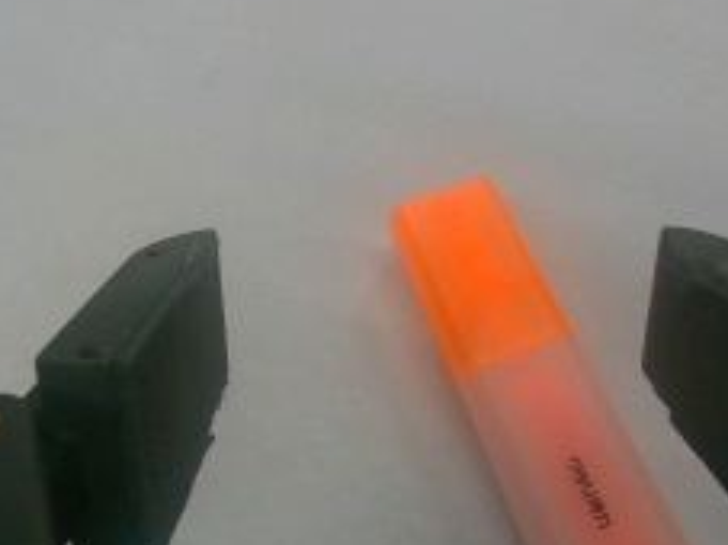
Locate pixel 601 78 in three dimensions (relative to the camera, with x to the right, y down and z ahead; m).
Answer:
(0.062, -0.050, 0.179)

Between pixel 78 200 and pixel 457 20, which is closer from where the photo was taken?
pixel 78 200

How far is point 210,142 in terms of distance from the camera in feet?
0.58

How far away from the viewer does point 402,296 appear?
153mm

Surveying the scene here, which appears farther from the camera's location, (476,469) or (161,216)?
(161,216)

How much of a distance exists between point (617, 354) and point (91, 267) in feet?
0.39

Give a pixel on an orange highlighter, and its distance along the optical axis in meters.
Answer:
[543, 415], 0.123 meters

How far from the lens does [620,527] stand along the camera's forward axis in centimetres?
11.3

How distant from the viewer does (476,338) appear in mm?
130

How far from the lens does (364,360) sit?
146 mm

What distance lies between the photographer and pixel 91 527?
0.238 ft

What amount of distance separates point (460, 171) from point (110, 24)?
111 millimetres

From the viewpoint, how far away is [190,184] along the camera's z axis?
0.17 metres

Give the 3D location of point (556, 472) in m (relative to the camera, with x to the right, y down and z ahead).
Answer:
(0.033, 0.035, 0.118)

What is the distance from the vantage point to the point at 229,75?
0.616 feet

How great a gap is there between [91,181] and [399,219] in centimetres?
8.0

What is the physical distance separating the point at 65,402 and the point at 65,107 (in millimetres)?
138

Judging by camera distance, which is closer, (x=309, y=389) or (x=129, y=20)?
(x=309, y=389)
